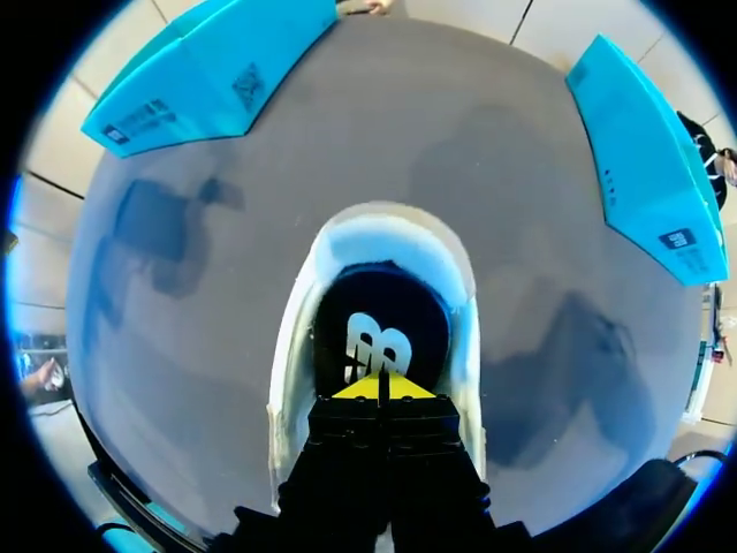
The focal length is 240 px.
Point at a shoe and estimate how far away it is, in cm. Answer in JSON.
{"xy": [382, 296], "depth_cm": 8.9}
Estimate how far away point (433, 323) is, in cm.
8.9
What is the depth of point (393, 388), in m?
0.087
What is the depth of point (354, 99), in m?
0.193
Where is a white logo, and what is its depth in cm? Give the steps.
Location: (370, 342)
Endpoints: (347, 347), (411, 351)
Span in the image = √((411 − 347)² + (351 − 347)²) = 64 px
Actual span ≈ 2.7 cm
Distance = focal length × actual span ÷ span in the image = 240 × 2.7 ÷ 64 = 10.1 cm
